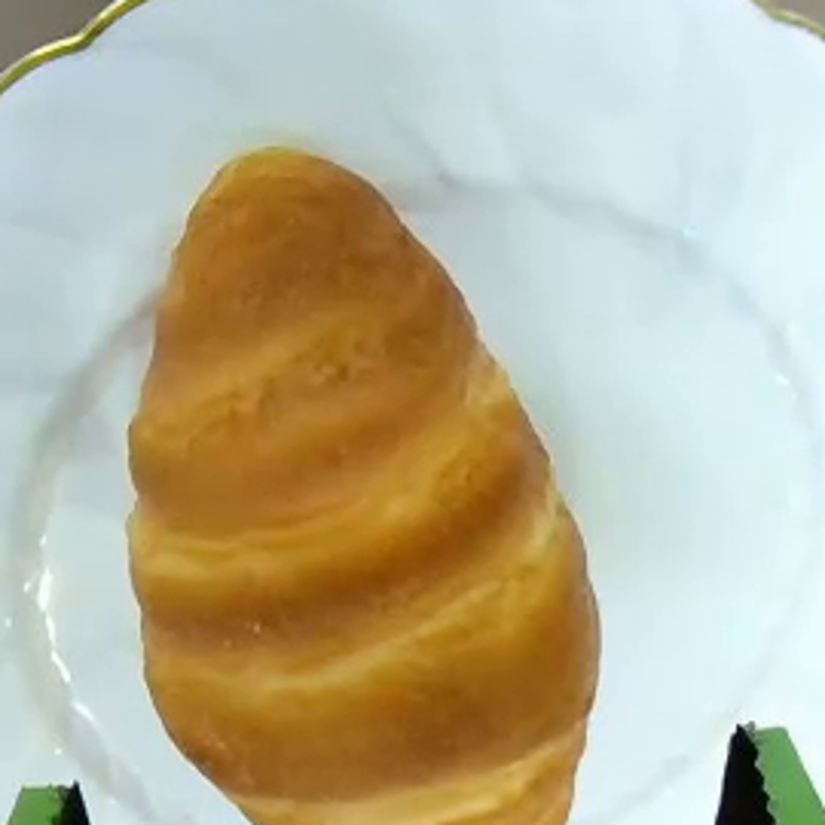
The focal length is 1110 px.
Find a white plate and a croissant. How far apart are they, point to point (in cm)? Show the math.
White plate: at (713, 255), depth ≈ 16.3 cm
Croissant: at (359, 554), depth ≈ 14.2 cm
Gap across the image ≈ 7.2 cm
Depth gap = 16.3 - 14.2 = 2.1 cm
Total distance = √(gap across the image² + depth gap²) = √(7.2² + 2.1²) = 7.5 cm
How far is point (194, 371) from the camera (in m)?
0.14
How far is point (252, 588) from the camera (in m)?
0.14
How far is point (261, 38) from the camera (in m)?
0.14
